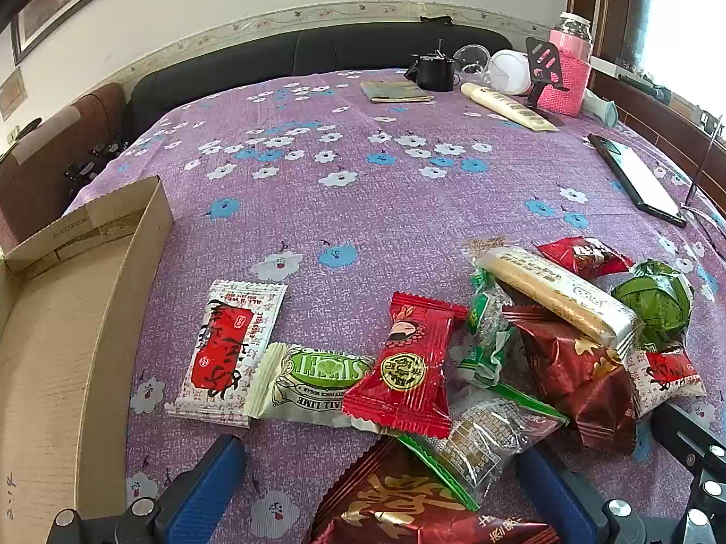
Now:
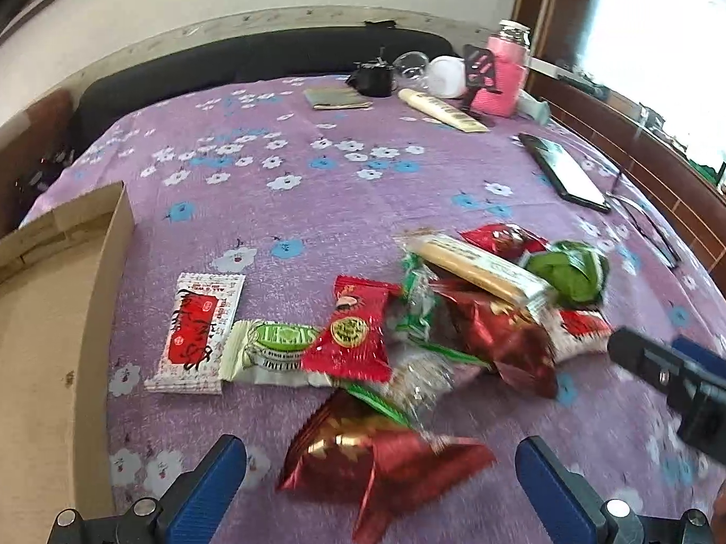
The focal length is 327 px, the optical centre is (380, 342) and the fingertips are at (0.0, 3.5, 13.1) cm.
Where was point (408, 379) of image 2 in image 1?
[470, 437]
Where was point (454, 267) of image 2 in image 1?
[531, 290]
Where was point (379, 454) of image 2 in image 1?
[424, 539]
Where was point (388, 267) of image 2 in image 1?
[454, 283]
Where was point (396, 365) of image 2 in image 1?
[458, 417]
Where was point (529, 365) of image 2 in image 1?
[611, 419]
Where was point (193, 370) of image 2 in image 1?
[218, 397]
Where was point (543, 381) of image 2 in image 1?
[623, 438]
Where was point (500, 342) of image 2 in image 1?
[582, 390]
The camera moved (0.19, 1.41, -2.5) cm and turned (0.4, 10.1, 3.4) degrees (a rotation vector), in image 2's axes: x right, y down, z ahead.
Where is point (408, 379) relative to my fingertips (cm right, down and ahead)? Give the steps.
Same point in image 1: (470, 437)
Lens distortion: small
With the camera's turn undone = (470, 437) rotated by (-0.4, -10.1, -3.4) degrees = (416, 433)
Parallax in y = 433 - 379 = 54 px
Pixels from centre = 433 - 342 = 91 px
Depth = (focal length · move down - pixels from centre · move ahead) / parallax = (327 · 1.41 - 91 · (-2.5)) / 54 = (461.07 - (-227.5)) / 54 = 688.57 / 54 = 12.8 cm
Right of the camera = (x - centre x) · depth / focal length = (408 - 380) · 12.8 / 327 = 1.1 cm
Down from the camera = (y - centre y) · depth / focal length = (379 - 342) · 12.8 / 327 = 1.4 cm
Offset = (right, down, depth) - fingertips = (1.1, 1.4, 12.8) - (0.0, 3.5, 13.1) = (1.1, -2.1, -0.3) cm
Between the fingers? no
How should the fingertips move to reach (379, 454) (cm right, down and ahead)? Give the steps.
Same point in image 1: (424, 539)
Lens distortion: too large to triangulate
Depth by eye ≈ 9.1 cm
Right of the camera = (x - centre x) · depth / focal length = (379 - 380) · 9.1 / 327 = 0.0 cm
Down from the camera = (y - centre y) · depth / focal length = (454 - 342) · 9.1 / 327 = 3.1 cm
Offset = (right, down, depth) - fingertips = (0.0, 3.1, 9.1) - (0.0, 3.5, 13.1) = (0.0, -0.4, -4.0) cm
Between the fingers? maybe
